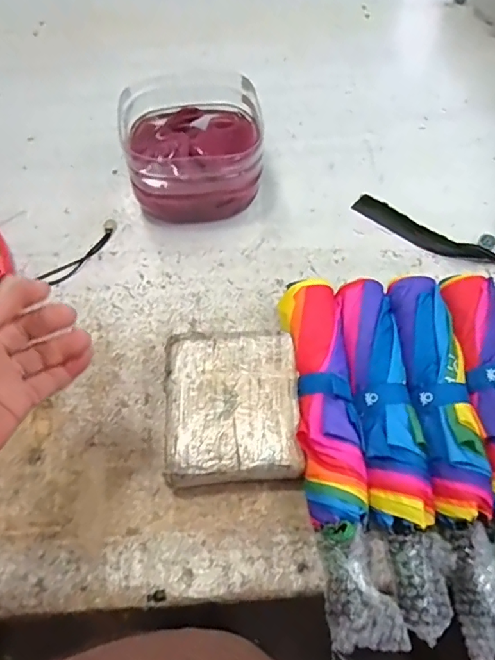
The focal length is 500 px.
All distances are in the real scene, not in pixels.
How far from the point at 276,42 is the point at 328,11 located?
0.451ft

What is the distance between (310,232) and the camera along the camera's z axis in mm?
600

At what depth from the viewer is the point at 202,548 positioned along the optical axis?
442mm

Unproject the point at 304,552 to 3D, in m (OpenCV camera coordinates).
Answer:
(0.049, 0.194, 0.437)

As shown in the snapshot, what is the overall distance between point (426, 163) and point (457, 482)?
420 mm

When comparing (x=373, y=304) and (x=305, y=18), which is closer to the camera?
(x=373, y=304)

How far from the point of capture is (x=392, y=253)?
0.579 metres

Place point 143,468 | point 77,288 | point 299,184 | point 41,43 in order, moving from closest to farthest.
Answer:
point 143,468, point 77,288, point 299,184, point 41,43

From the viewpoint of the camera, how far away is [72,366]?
1.104 feet

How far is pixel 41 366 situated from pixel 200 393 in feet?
0.508

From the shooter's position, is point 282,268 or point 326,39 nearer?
point 282,268

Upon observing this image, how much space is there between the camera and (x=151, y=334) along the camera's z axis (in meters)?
0.537

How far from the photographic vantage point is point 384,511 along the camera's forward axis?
409mm

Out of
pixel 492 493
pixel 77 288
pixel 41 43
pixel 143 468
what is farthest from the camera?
pixel 41 43

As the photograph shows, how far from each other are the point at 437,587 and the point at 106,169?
580 millimetres

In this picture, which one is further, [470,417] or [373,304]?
[373,304]

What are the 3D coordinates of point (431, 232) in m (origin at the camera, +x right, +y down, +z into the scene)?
(0.216, -0.114, 0.590)

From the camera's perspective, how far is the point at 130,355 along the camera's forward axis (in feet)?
1.723

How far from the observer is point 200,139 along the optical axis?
594 mm

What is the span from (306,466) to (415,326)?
17.1 cm

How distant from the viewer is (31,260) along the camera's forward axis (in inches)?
22.79

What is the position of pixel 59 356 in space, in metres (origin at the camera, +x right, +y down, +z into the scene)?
(-0.124, 0.018, 0.332)

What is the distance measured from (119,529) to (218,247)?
0.317 meters
